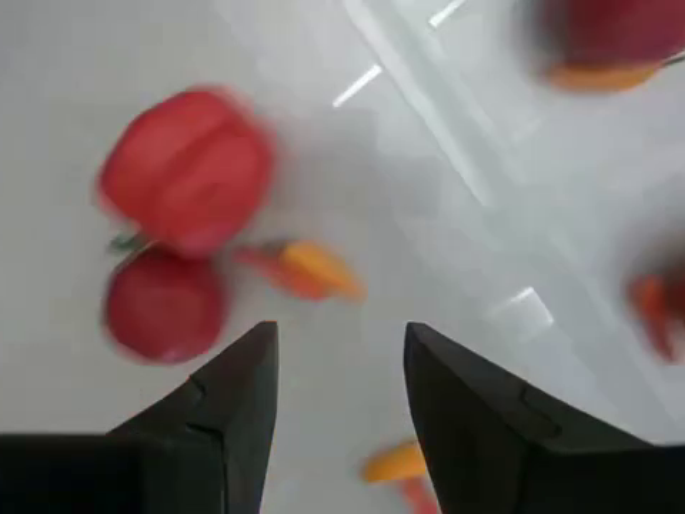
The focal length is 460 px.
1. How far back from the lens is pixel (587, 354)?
29.0 cm
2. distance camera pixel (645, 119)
25.5 cm
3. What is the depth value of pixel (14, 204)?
26.7 cm
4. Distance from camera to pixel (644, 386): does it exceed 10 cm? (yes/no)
yes
